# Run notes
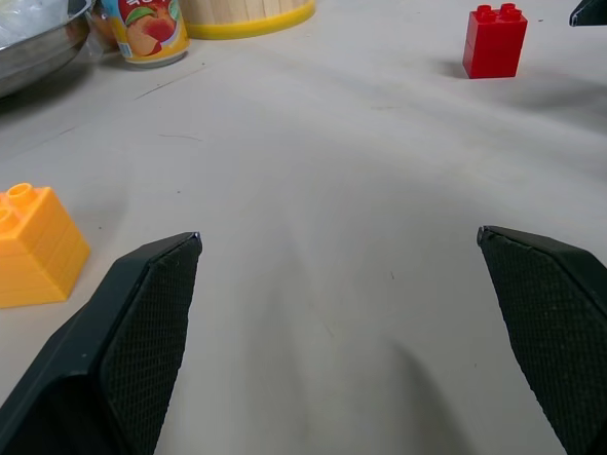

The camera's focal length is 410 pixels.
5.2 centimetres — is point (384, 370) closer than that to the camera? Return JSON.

{"result": false}

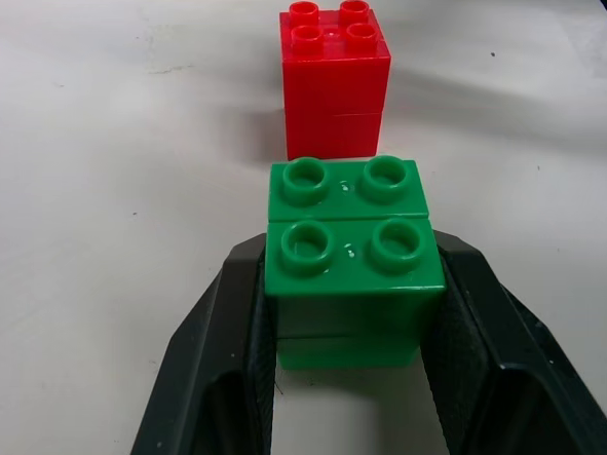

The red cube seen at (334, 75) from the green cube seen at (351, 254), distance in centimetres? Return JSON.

{"result_cm": 6.1}

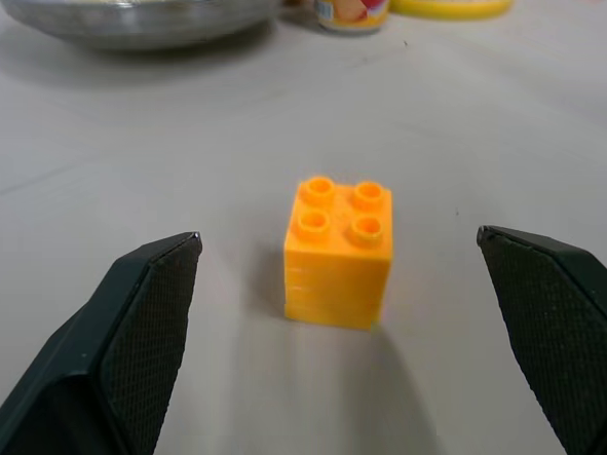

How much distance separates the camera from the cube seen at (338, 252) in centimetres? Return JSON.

{"result_cm": 11.5}

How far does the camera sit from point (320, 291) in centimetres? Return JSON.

{"result_cm": 12.6}

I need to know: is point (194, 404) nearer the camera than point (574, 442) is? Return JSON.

{"result": false}

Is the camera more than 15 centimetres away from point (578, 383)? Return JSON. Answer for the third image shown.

{"result": false}

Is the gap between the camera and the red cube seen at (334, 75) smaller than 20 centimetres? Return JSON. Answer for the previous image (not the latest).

{"result": true}

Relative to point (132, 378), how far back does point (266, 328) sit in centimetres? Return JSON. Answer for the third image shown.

{"result_cm": 7.0}

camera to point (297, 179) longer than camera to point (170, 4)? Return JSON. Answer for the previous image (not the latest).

{"result": false}

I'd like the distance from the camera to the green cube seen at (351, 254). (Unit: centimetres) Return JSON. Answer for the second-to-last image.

{"result_cm": 7.5}

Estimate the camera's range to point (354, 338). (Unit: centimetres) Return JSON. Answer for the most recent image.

{"result_cm": 13.3}

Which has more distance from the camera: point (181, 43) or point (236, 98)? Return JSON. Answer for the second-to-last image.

{"result": "point (181, 43)"}

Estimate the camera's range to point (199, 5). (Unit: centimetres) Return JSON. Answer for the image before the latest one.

{"result_cm": 20.4}

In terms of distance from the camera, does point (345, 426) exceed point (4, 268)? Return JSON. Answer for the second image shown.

{"result": false}

